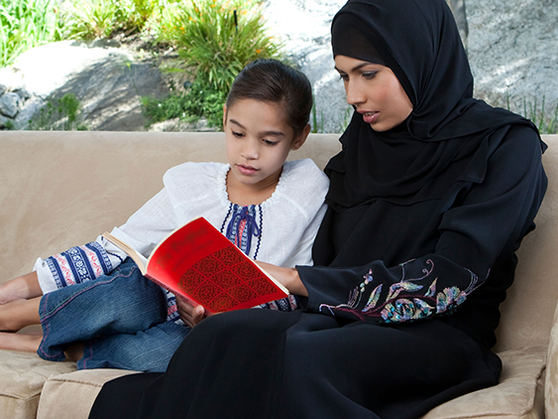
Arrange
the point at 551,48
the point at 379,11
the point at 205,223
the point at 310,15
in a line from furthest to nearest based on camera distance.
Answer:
the point at 310,15 > the point at 551,48 > the point at 379,11 > the point at 205,223

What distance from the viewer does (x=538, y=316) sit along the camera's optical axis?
4.77 ft

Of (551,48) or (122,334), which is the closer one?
(122,334)

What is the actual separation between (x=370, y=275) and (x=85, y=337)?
674 millimetres

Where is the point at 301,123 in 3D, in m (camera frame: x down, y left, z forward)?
(-0.22, -0.06, 1.57)

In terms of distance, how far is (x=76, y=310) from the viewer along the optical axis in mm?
1399

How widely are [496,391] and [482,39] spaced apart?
4.81 m

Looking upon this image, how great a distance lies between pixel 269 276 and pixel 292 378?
18 centimetres

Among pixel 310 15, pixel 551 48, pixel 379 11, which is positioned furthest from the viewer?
pixel 310 15

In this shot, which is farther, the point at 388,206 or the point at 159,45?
the point at 159,45

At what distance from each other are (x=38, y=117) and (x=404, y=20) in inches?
232

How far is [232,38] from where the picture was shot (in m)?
6.15

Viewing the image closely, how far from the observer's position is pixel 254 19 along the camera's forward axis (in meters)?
6.23

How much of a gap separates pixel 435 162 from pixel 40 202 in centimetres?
132

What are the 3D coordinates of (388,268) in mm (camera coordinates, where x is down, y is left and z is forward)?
(117, -215, 1195)

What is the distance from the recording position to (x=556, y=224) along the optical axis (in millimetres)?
1485

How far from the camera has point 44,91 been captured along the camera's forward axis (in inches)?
261

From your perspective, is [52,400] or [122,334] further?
[122,334]

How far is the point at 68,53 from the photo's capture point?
6.74 metres

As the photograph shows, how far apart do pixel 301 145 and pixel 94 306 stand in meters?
0.71

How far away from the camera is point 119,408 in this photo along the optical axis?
107 cm

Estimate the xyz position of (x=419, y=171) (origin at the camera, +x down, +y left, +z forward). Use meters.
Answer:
(-0.09, -0.32, 1.37)

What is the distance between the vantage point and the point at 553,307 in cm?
144
